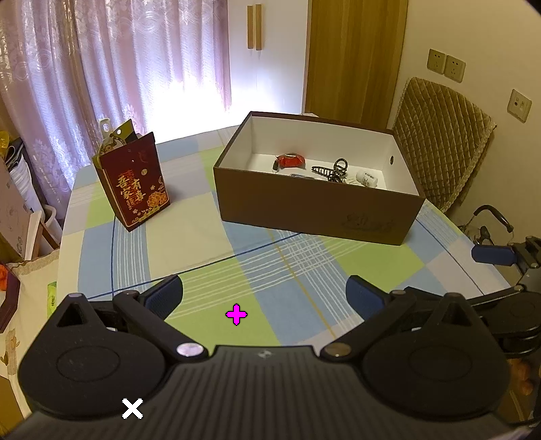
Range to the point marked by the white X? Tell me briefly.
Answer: About 35 mm from the camera.
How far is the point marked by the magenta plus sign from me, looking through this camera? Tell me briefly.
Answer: It's about 335 mm away.
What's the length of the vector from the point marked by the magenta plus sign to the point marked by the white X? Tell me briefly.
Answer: Around 315 mm, point to point.
